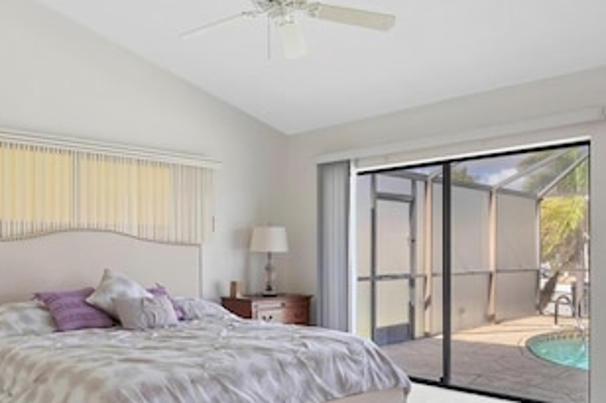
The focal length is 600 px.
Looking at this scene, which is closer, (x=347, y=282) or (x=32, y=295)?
(x=32, y=295)

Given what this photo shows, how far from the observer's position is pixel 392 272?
6128mm

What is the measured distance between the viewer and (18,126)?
4405 millimetres

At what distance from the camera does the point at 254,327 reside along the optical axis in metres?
4.05

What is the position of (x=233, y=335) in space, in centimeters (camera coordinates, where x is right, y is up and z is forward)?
(-45, -85, 370)

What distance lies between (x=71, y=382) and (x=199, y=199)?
306 cm

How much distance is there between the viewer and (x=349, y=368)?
3.42 m

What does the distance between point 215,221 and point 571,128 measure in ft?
10.2

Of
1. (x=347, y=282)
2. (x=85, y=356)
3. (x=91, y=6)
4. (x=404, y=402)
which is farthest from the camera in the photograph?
(x=347, y=282)

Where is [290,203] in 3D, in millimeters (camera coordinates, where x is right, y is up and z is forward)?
(-141, -38, 6262)

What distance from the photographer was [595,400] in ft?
13.5

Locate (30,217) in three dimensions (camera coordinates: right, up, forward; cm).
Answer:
(-202, -13, 437)

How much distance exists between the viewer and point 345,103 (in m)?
5.43

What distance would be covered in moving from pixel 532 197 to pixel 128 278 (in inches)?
140

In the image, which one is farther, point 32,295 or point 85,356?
point 32,295

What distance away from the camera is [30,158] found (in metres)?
4.40

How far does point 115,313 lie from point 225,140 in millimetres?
2283

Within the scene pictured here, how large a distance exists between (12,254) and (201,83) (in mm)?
2277

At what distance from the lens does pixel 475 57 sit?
438 centimetres

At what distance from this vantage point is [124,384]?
245cm

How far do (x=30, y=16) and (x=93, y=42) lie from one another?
506mm

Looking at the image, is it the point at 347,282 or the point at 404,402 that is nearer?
the point at 404,402

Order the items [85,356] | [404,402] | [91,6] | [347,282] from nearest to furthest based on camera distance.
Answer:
[85,356] < [404,402] < [91,6] < [347,282]
